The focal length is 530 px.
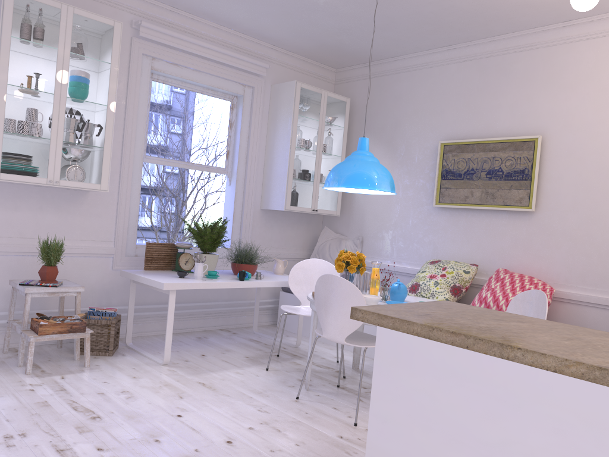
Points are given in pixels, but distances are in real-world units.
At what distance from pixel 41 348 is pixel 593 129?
4583 mm

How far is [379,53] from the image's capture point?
5.41m

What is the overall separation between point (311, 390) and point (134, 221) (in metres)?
2.22

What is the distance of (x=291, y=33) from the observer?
16.6ft

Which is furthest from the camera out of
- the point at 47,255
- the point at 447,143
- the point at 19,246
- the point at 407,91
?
the point at 407,91

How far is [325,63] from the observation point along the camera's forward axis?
5940 mm

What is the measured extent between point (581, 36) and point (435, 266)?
2.21 meters

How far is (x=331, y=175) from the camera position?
390cm

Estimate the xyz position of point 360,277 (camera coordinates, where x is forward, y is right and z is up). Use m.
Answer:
(3.82, 0.41, -0.36)

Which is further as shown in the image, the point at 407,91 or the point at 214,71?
the point at 407,91

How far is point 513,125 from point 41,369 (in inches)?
164

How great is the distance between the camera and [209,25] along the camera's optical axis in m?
4.96

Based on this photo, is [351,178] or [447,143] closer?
[351,178]

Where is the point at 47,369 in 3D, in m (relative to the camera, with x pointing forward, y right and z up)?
(3.56, -1.73, -0.95)

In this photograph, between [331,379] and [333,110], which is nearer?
[331,379]

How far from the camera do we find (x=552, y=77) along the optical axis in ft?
14.3

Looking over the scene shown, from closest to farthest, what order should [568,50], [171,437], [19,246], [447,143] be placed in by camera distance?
[171,437] → [19,246] → [568,50] → [447,143]

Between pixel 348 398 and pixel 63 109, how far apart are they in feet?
9.38

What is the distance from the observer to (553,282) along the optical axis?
14.0 ft

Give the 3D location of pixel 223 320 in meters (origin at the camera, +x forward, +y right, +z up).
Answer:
(5.35, -0.82, -0.93)

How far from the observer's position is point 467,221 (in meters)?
4.85

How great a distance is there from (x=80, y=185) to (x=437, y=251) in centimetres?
321

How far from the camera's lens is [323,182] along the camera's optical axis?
18.5ft
